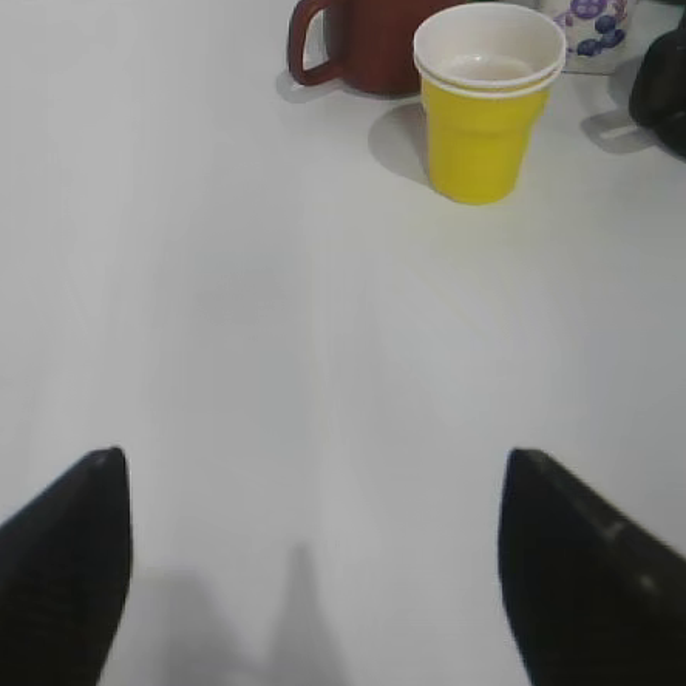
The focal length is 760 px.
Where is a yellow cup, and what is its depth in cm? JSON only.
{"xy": [490, 59], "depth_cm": 40.2}
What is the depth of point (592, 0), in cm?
44.7
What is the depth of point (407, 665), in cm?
26.4
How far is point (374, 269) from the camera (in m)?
0.389
